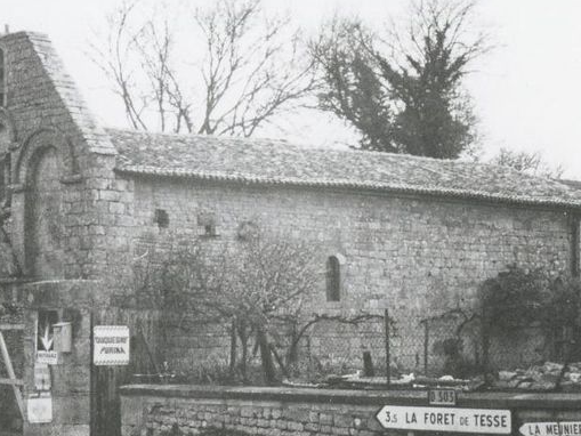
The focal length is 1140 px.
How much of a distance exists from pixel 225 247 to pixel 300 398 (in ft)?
25.7

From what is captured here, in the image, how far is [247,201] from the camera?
73.4 ft

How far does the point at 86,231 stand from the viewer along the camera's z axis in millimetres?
20009

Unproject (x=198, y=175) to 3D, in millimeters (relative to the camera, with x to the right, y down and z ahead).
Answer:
(-1737, -805, 21344)

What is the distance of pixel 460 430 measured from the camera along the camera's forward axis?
41.0 ft

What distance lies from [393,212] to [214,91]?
21.8m

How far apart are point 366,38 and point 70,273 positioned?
102ft

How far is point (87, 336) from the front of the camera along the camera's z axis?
19455mm

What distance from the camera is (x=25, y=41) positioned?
73.1ft

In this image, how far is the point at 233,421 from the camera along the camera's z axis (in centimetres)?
1545

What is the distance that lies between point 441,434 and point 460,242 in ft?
43.7

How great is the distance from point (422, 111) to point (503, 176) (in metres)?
17.6

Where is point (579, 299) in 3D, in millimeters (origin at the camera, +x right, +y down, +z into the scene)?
(6535, 1846, 26168)

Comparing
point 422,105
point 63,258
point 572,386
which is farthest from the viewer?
point 422,105

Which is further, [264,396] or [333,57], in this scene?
[333,57]

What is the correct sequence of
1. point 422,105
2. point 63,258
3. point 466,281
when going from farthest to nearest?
point 422,105
point 466,281
point 63,258

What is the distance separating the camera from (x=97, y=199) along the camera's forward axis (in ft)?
65.6

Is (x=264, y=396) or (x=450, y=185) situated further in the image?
(x=450, y=185)

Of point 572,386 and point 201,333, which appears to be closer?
point 572,386

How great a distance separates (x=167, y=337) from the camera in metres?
20.4

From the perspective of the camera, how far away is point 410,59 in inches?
1896

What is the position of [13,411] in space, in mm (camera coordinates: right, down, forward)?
(-5712, 3984, 23307)

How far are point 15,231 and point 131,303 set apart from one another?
3497 mm
